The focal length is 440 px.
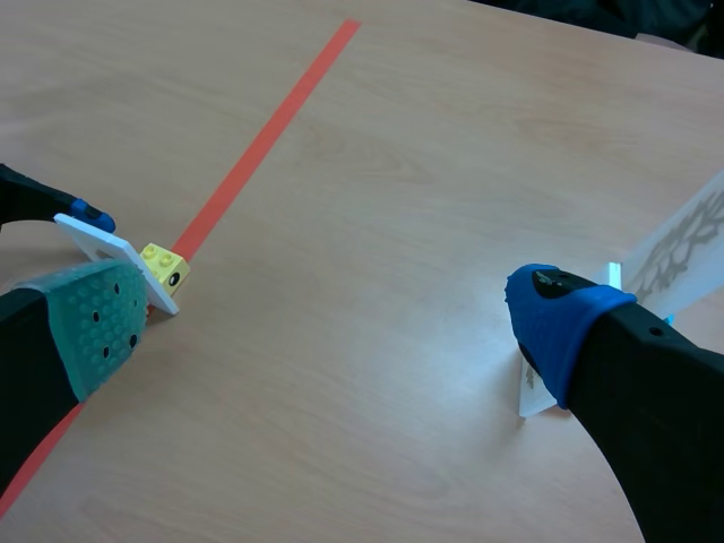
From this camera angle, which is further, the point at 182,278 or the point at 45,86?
the point at 45,86

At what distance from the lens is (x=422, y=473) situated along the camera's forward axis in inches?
11.20

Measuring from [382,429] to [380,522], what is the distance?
0.181ft

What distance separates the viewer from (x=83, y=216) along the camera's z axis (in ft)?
1.04

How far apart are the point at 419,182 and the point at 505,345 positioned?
0.16 m

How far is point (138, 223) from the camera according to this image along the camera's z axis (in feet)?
1.23

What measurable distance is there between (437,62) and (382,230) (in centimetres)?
23.4

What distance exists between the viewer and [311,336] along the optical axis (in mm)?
329

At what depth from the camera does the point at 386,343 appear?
327 millimetres

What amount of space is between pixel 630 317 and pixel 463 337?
0.26 meters

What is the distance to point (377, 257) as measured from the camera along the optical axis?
0.36 metres

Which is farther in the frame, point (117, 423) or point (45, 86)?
point (45, 86)

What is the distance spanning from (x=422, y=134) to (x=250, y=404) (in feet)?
0.96

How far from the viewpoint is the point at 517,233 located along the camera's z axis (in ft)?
1.24

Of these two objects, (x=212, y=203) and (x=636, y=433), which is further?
(x=212, y=203)

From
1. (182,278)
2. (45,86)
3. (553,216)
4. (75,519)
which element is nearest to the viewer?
(75,519)

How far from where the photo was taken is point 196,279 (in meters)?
0.35

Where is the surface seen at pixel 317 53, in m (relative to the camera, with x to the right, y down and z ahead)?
(-0.058, -0.242, 0.493)

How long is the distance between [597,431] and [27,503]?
1.102 ft

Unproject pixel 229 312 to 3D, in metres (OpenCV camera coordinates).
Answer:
(-0.107, 0.033, 0.337)

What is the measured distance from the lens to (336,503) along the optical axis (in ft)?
0.90

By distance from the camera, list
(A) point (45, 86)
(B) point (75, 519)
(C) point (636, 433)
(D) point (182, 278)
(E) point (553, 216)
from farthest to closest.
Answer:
(A) point (45, 86) → (E) point (553, 216) → (D) point (182, 278) → (B) point (75, 519) → (C) point (636, 433)

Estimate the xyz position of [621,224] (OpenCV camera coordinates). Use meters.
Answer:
(0.221, -0.039, 0.384)
